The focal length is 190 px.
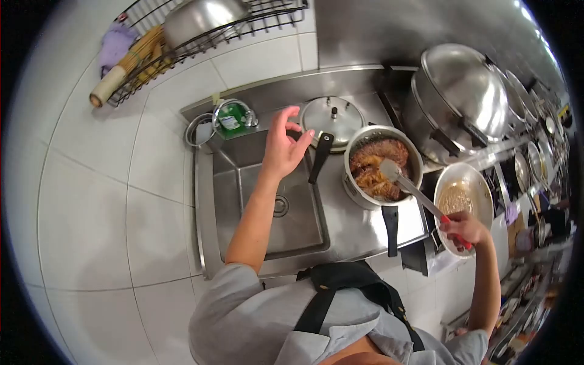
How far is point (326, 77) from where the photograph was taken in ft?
2.450

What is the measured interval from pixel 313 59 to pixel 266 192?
0.542 metres

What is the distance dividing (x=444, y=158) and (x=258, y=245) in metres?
0.782

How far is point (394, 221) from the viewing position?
0.470 meters

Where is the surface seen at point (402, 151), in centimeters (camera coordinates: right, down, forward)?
(34.3, -8.2, 52.1)

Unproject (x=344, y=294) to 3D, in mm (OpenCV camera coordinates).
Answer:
(82, 187, 251)

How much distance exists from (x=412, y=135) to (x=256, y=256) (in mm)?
699

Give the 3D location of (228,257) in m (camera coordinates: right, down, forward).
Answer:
(-0.140, 0.171, 0.362)

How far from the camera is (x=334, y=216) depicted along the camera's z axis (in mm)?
624

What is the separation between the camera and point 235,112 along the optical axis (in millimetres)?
678

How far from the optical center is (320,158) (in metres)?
0.680

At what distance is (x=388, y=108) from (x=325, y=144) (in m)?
0.362

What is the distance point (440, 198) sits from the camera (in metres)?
0.632

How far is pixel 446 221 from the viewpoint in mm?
295

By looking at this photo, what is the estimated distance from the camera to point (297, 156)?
0.328m

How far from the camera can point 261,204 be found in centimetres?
34.3
